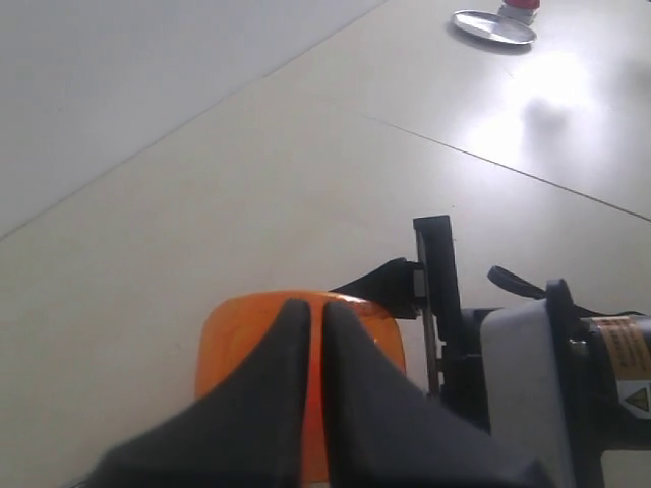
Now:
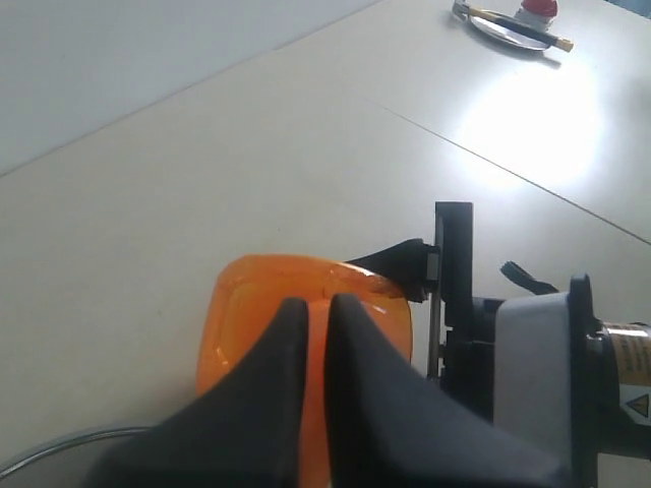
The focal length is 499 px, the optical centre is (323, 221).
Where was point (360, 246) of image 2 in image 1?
[365, 263]
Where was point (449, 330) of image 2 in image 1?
[443, 345]
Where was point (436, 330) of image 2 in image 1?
[432, 345]
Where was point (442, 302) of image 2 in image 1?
[434, 317]
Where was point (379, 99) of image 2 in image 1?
[371, 114]
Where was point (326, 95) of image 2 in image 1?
[317, 117]
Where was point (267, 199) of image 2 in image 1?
[268, 228]
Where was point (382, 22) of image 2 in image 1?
[367, 38]
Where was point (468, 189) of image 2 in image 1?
[468, 192]
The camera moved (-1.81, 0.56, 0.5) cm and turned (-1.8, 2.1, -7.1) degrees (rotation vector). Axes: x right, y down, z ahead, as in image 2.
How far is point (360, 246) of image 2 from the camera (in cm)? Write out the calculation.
Match in image 1: (365, 263)
Lens distortion: small
With the camera's turn undone = (365, 263) rotated by (1.8, -2.1, 7.1) degrees = (342, 251)
Disparity in x = 342 − 360 = -18 px
Pixels from centre = 342 − 323 = 19 px
Depth = (focal length × move right − pixels from centre × move ahead) / disparity = (499 × (-1.81) − 19 × 0.5) / (-18) = (-903.19 − 9.5) / (-18) = -912.69 / (-18) = 50.7 cm
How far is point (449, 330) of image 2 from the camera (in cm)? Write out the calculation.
Match in image 1: (443, 345)
Lens distortion: small
With the camera's turn undone = (443, 345) rotated by (1.8, -2.1, 7.1) degrees = (408, 340)
Disparity in x = 408 − 449 = -41 px
Pixels from centre = 408 − 323 = 85 px
Depth = (focal length × move right − pixels from centre × move ahead) / disparity = (499 × (-1.81) − 85 × 0.5) / (-41) = (-903.19 − 42.5) / (-41) = -945.69 / (-41) = 23.1 cm
